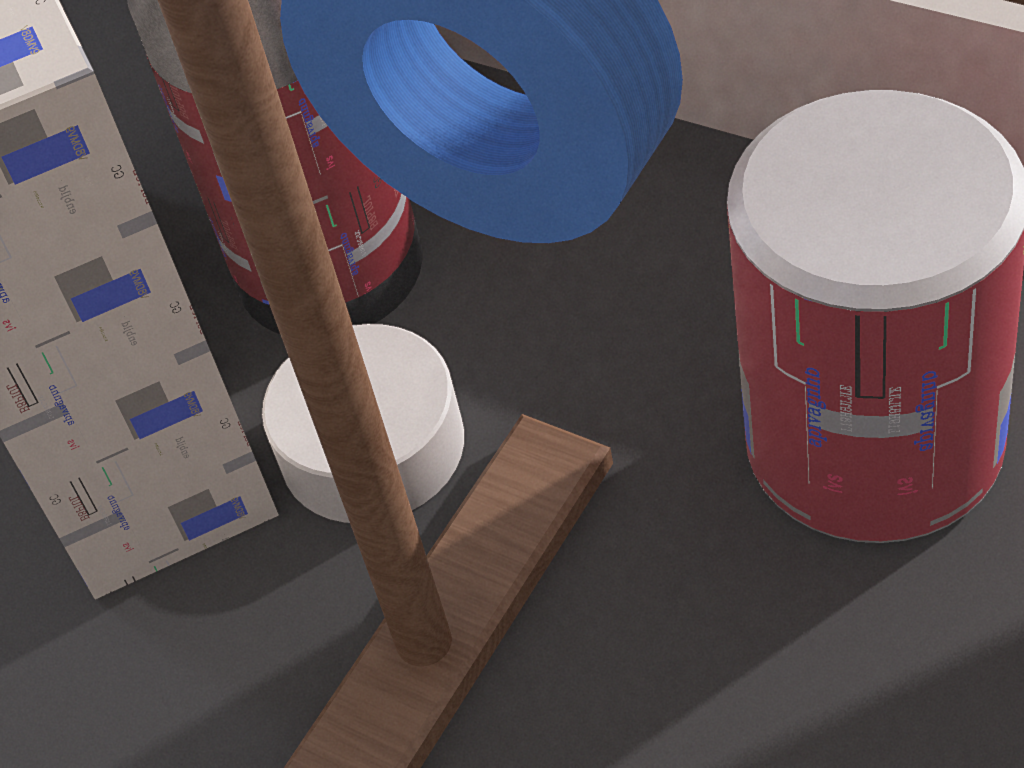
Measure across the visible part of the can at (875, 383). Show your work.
True size ≈ 12.6 cm
Endpoints: (875, 90), (875, 542)
Apparent size = 542 - 90 = 452 px
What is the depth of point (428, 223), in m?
0.652
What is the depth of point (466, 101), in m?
0.329
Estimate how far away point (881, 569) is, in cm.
54.7
